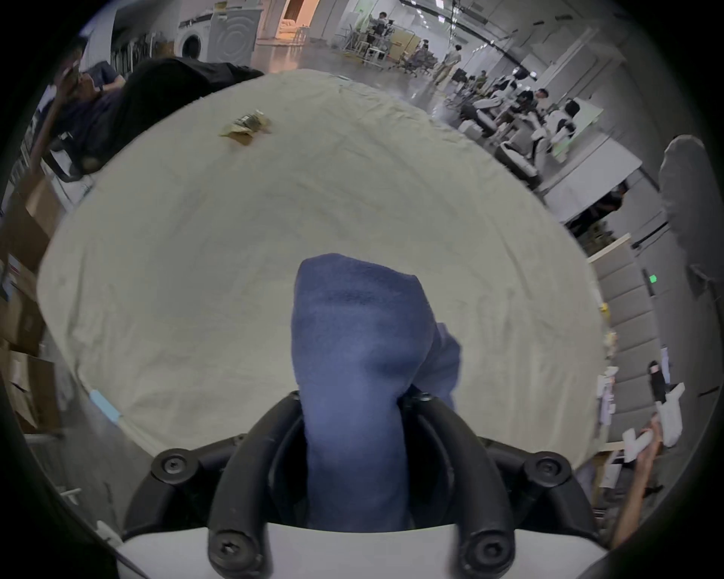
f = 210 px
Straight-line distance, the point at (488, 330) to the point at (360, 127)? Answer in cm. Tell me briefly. Somewhere around 51.3 centimeters.
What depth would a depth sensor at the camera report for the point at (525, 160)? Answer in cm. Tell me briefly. About 186.2 centimeters from the camera.
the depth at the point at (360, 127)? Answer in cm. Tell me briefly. Looks like 41.8 centimeters.
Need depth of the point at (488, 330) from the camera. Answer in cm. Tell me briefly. Roughly 30.4 centimeters from the viewpoint.
